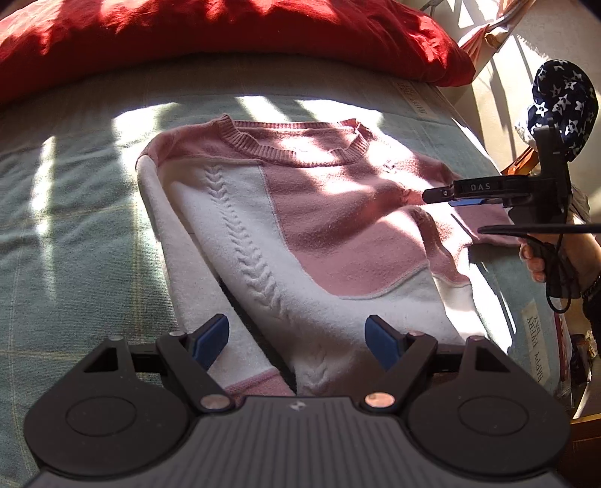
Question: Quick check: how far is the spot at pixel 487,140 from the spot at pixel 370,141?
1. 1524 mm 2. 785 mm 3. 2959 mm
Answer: 1. 1524 mm

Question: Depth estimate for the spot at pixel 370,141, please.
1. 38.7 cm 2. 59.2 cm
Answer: 1. 38.7 cm

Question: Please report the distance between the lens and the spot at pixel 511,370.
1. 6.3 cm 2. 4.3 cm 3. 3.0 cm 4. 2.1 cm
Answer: 1. 6.3 cm

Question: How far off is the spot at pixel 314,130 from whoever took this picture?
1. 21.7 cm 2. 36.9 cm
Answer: 2. 36.9 cm

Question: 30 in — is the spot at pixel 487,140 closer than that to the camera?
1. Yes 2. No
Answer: 2. No

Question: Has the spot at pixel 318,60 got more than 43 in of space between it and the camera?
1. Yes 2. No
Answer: 2. No

